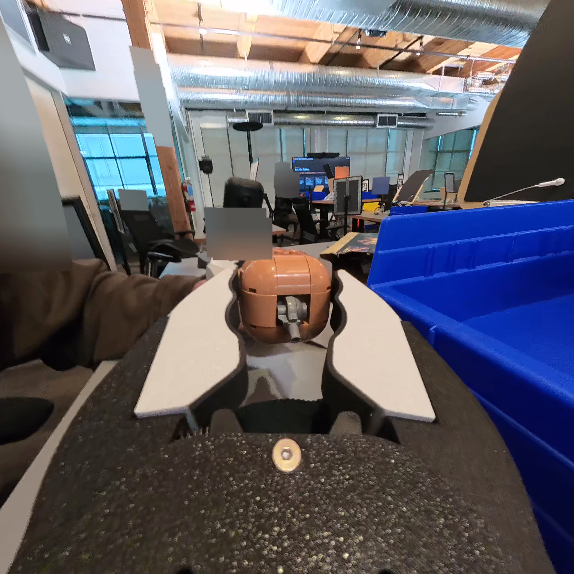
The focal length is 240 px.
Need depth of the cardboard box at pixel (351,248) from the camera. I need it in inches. 20.7in
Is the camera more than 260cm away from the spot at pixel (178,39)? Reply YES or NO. YES
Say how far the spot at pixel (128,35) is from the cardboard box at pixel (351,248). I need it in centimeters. 479.8cm
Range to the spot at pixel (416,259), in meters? 0.193m
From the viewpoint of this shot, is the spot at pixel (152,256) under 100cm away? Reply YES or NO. YES
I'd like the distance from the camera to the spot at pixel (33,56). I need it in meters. 2.744m
